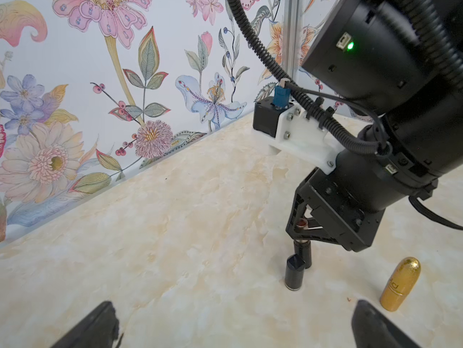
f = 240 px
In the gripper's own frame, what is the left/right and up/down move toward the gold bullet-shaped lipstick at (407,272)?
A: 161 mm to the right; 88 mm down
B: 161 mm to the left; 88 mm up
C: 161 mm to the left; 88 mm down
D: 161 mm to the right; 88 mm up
A

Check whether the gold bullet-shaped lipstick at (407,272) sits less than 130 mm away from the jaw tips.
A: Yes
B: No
B

